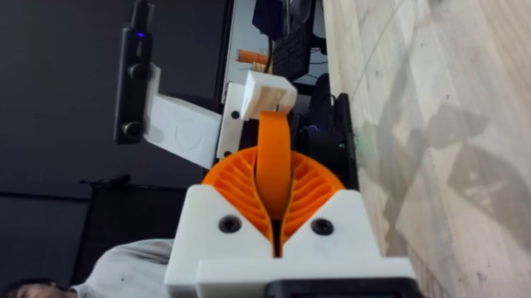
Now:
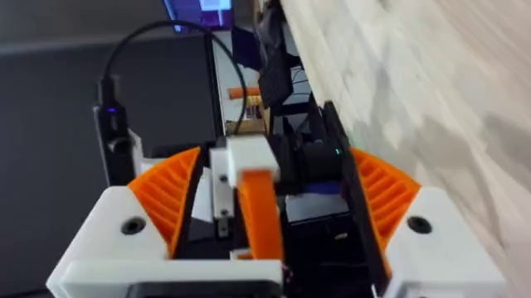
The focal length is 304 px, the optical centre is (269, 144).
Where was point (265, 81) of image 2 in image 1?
[282, 54]
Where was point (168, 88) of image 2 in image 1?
[178, 33]
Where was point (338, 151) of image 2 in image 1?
[341, 145]
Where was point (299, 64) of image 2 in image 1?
[321, 46]
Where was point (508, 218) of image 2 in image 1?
[493, 249]
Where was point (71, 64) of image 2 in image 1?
out of view
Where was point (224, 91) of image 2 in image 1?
[233, 51]
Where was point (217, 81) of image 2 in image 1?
[229, 40]
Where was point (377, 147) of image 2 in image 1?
[382, 151]
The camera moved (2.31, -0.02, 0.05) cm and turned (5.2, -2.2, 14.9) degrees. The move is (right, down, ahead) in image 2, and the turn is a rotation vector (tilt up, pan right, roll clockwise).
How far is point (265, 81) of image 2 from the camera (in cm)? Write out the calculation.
Same point in image 1: (282, 54)
Lens distortion: small
Without the rotation = (282, 54) rotated by (-5.2, 2.2, -14.9) degrees = (274, 81)
Shift in x = 274 - 265 = 9 px, too small to triangulate
Estimated depth ≈ 98.3 cm
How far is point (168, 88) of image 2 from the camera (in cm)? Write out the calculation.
Same point in image 1: (178, 33)
Lens distortion: small
Without the rotation = (178, 33) rotated by (-5.2, 2.2, -14.9) degrees = (172, 89)
Shift in x = 172 - 168 = 4 px, too small to triangulate
Estimated depth ≈ 210.6 cm
